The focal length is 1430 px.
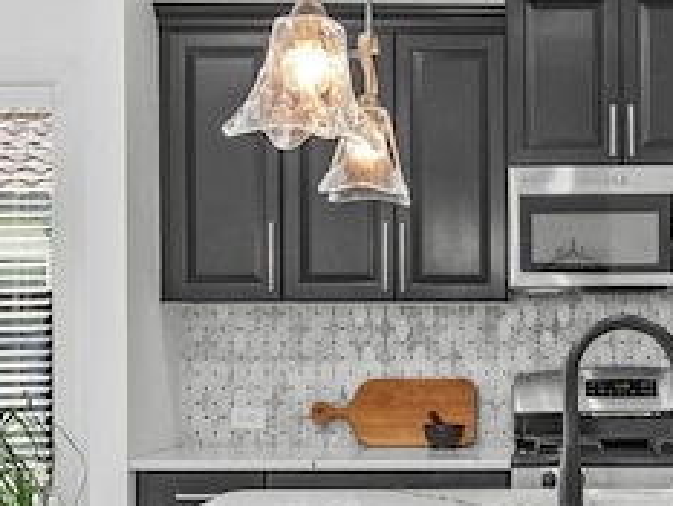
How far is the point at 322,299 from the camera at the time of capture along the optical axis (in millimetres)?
4908

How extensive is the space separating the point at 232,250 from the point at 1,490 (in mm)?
1061

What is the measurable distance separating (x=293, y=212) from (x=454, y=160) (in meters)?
0.57

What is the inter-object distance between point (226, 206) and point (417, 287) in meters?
0.69

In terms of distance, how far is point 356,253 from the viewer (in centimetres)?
488

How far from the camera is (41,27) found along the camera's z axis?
5410 mm

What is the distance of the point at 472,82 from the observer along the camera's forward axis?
4.87m

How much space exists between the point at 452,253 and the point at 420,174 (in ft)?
0.93

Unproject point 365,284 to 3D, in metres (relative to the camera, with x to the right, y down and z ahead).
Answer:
(0.10, 0.11, 4.88)

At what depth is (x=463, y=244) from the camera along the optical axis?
4850 mm

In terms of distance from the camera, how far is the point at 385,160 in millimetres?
2750

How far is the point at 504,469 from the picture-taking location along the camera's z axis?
179 inches

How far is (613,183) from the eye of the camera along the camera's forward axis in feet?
15.4

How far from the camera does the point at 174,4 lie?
494 cm

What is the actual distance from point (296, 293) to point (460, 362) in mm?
681

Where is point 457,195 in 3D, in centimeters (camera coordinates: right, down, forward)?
(41, -20, 485)

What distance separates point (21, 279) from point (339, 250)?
1254mm

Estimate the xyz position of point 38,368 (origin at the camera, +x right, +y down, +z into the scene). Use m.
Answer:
(-1.06, 0.42, 5.39)
